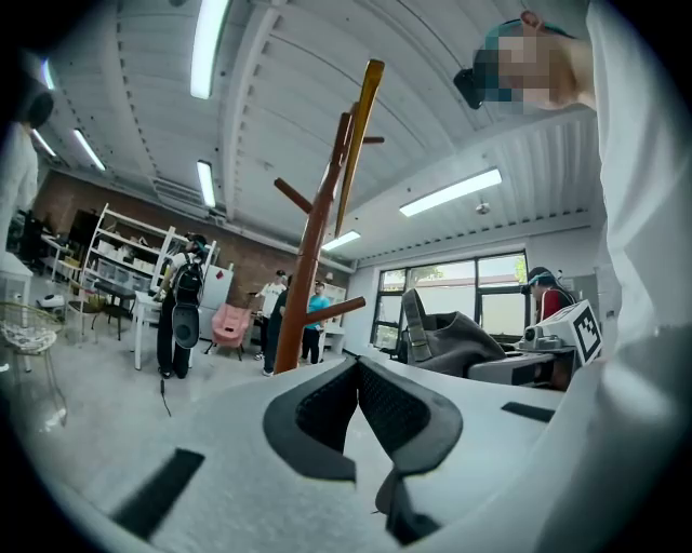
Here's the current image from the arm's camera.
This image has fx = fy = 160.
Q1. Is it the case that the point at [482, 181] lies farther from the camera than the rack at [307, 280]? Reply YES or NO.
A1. YES

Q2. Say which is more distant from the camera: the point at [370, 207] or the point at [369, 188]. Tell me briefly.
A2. I'd go with the point at [370, 207].

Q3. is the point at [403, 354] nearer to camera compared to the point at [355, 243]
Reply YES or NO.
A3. YES

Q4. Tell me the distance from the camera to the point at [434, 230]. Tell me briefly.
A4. Looks like 2.88 m.

